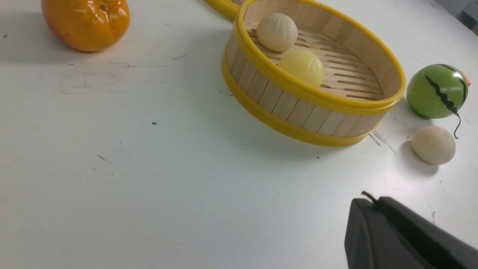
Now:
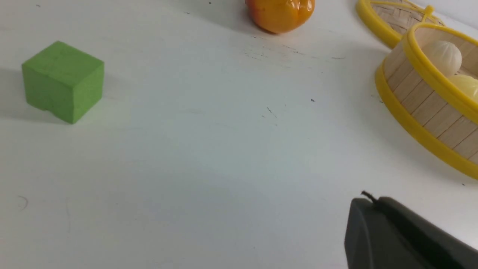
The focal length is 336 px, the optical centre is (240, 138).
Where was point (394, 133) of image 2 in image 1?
[246, 128]
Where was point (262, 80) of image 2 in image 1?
[88, 120]
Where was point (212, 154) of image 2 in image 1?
[32, 250]
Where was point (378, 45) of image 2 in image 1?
[222, 23]
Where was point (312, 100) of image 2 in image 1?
[153, 123]
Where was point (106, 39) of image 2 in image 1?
out of view
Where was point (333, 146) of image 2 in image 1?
[182, 173]
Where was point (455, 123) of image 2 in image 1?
[295, 106]
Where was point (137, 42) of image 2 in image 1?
out of view
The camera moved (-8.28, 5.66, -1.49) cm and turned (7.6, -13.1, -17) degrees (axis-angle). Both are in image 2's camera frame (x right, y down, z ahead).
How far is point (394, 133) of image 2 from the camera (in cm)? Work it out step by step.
Match in image 1: (246, 128)
Lens distortion: small
With the camera's turn undone = (246, 128) rotated by (-7.6, 13.1, 17) degrees = (320, 187)
Shift in x = 320 - 394 = -74 px
Pixels from centre = 320 - 240 = 80 px
Depth = (focal length · move right - pixels from centre · move ahead) / shift = (336 · (-8.28) - 80 · (-1.49)) / (-74) = (-2782.08 - (-119.2)) / (-74) = -2662.88 / (-74) = 36.0 cm
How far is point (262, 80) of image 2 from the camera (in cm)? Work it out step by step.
Match in image 1: (88, 120)
Lens distortion: small
With the camera's turn undone = (88, 120) rotated by (-7.6, 13.1, 17) degrees = (177, 134)
Shift in x = 177 - 262 = -85 px
Pixels from centre = 177 - 240 = -63 px
Depth = (focal length · move right - pixels from centre · move ahead) / shift = (336 · (-8.28) - (-63) · (-1.49)) / (-85) = (-2782.08 - 93.87) / (-85) = -2875.95 / (-85) = 33.8 cm
